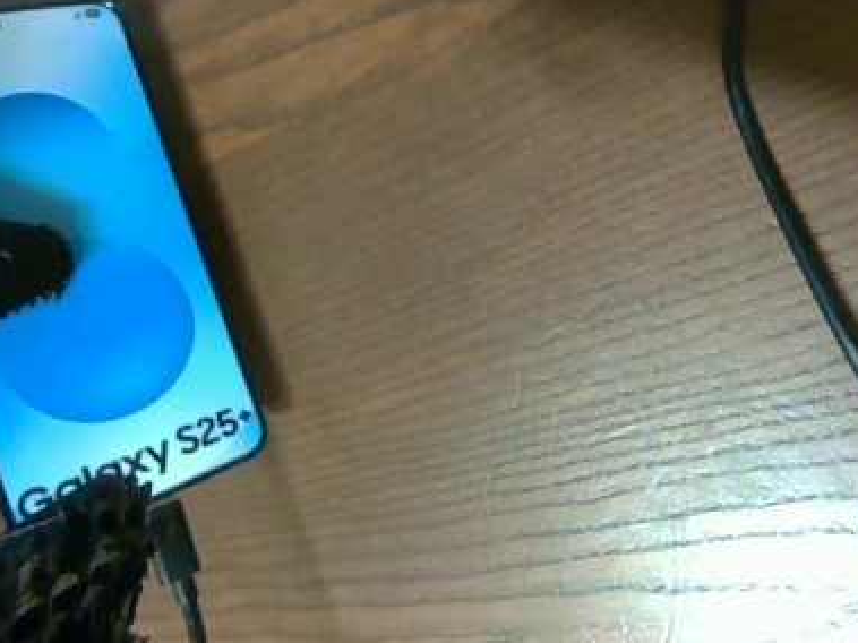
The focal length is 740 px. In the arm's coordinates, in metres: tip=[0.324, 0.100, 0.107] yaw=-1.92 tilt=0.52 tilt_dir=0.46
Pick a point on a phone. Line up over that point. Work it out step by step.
Phone: at (1, 93)
Going straight down, the gripper lands at: (644, 346)
Error right in the image: about -0.183 m
Error up in the image: about 0.071 m
Image right, in the arm's axes = (cos(yaw), sin(yaw)) = (cos(-1.92), sin(-1.92)) = (-0.342, -0.940)
Image up, in the arm's axes = (-sin(yaw), cos(yaw)) = (0.940, -0.342)
Move = error right * image right + error up * image up = -0.183 * (-0.342, -0.940) + 0.071 * (0.940, -0.342) = (0.129, 0.148) m
New position = tip + move = (0.324, 0.100) + (0.129, 0.148) = (0.453, 0.248) m
Length of the move = sqrt(0.129^2 + 0.148^2) = 0.196 m
Lined up before moving (within 0.02 m)? 0.196 >= 0.02, so no
